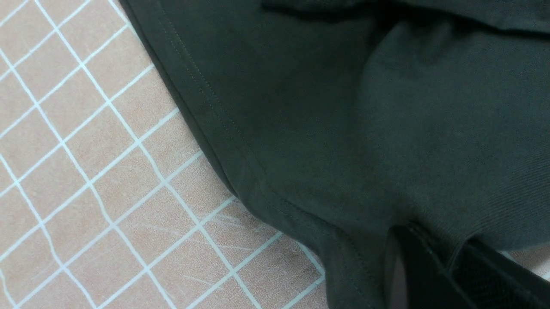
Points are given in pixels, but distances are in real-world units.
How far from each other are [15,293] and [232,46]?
0.795 feet

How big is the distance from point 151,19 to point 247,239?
17.5 cm

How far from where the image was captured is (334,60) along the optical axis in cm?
24.8

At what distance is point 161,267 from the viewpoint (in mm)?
271

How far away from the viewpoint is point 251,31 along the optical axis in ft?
0.876

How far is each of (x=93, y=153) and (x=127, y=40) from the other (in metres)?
0.088

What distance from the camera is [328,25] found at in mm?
254

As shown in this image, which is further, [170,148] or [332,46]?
[170,148]

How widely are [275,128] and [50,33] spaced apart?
0.205 meters

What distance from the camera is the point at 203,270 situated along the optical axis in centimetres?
26.5

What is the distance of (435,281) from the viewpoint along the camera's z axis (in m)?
0.087

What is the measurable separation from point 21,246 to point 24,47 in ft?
0.511

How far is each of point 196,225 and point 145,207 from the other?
4.0cm

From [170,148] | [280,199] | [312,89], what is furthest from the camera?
[170,148]

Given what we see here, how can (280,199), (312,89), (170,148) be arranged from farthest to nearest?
1. (170,148)
2. (312,89)
3. (280,199)

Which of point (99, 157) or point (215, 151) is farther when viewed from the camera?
point (99, 157)

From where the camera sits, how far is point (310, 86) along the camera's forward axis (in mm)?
246

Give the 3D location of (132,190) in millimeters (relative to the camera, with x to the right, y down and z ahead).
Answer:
(-103, 23, 280)

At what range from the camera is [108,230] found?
280 mm

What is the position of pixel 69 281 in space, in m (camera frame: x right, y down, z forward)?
(-0.149, 0.089, 0.282)

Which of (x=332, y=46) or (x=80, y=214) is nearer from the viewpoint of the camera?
(x=332, y=46)

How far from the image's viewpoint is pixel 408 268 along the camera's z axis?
3.65 inches

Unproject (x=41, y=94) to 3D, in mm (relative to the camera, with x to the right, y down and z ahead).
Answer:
(-181, -50, 301)
